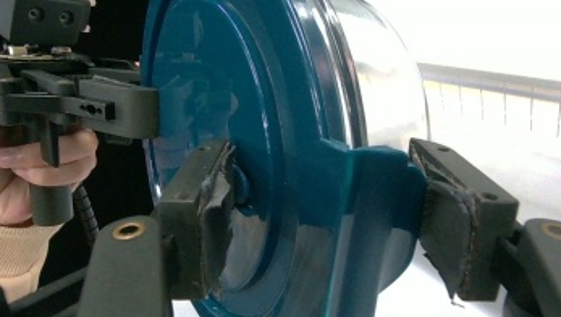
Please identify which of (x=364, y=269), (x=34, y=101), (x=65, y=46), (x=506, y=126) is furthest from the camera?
(x=506, y=126)

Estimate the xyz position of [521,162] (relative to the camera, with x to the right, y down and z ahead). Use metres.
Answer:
(0.243, 0.004, 0.346)

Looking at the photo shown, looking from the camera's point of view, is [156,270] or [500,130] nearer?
[156,270]

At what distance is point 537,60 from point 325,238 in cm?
47.9

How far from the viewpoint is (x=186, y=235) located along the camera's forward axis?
0.069 meters

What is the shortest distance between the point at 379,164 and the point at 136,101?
0.494 feet

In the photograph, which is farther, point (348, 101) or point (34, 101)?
point (34, 101)

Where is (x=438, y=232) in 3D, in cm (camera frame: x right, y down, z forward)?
(3.6, 1.7, 8.0)

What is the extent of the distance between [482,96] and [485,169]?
0.108m

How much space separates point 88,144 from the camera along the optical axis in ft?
0.838

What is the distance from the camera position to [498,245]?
0.225 feet

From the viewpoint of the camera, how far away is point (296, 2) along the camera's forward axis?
0.082 metres

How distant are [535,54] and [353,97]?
0.475m

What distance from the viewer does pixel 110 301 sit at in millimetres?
50

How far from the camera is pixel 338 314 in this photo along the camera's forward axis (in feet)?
0.261

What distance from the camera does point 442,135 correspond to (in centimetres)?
41.9

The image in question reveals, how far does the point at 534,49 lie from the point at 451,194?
1.582ft

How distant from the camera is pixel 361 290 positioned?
78mm

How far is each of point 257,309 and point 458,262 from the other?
0.079m

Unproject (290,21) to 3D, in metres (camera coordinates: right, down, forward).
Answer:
(0.002, -0.032, 0.082)

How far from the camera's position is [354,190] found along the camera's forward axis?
70 mm

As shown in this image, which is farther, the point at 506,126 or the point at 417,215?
the point at 506,126

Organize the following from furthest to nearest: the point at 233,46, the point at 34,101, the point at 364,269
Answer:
the point at 34,101 → the point at 233,46 → the point at 364,269
